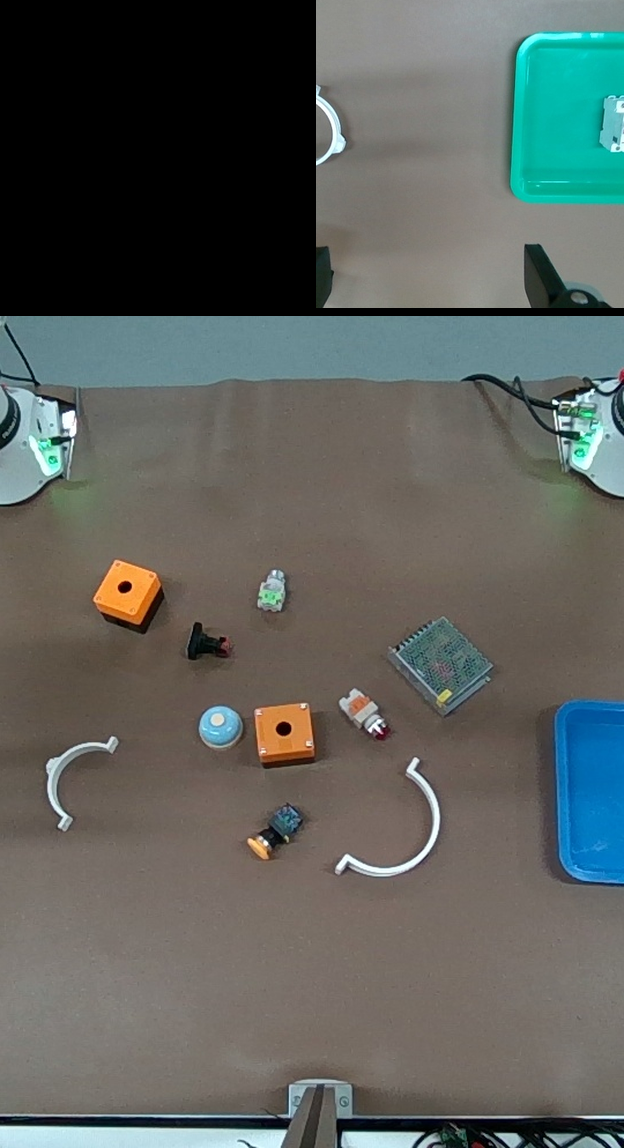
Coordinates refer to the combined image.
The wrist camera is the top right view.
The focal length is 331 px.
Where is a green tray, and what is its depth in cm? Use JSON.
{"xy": [532, 173], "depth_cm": 54.4}
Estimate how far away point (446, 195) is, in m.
0.56
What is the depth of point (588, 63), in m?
0.50
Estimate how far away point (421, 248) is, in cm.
58.7
